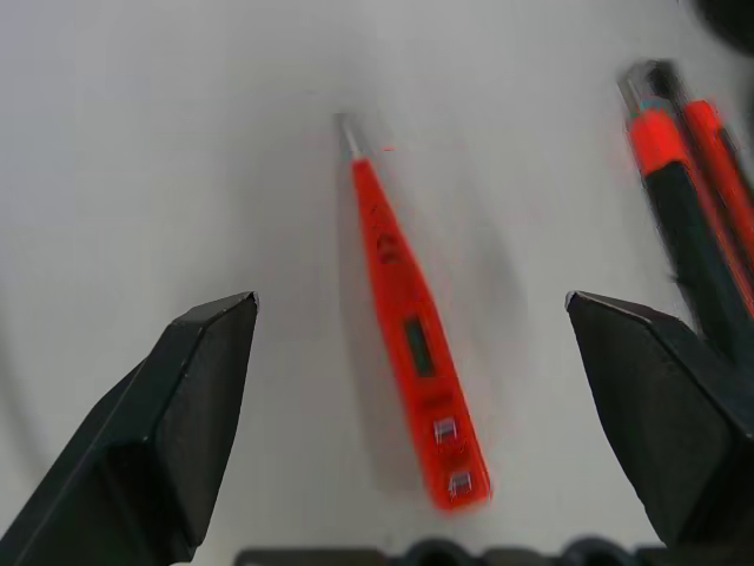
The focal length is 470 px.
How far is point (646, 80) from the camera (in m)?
0.174
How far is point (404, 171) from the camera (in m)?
0.154
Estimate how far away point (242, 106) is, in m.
0.151
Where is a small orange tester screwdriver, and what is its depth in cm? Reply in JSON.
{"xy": [445, 445], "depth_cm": 13.1}
